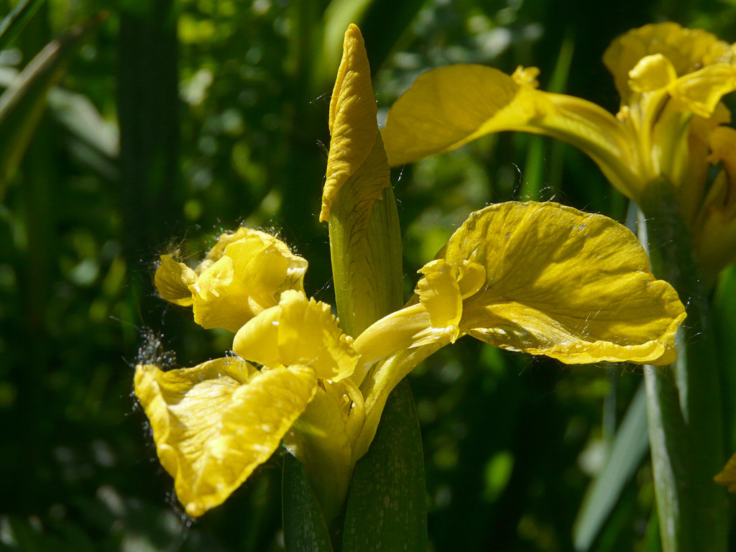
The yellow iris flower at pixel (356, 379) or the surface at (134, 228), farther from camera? The surface at (134, 228)
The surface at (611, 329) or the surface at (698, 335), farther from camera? The surface at (698, 335)
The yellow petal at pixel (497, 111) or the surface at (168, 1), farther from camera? The surface at (168, 1)
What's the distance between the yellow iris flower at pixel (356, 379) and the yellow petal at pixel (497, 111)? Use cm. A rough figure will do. Approx. 8 cm
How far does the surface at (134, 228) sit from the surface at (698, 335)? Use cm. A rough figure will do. Approx. 17 cm
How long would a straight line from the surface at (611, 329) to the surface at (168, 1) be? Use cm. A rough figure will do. Approx. 18 cm
